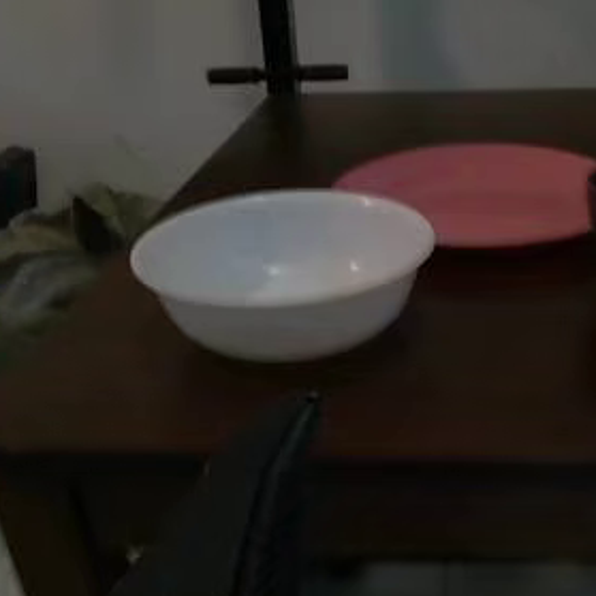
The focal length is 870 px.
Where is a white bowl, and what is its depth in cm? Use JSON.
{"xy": [291, 274], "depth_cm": 47.9}
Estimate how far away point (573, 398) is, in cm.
37.9
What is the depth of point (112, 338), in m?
0.445
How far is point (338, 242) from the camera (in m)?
0.482
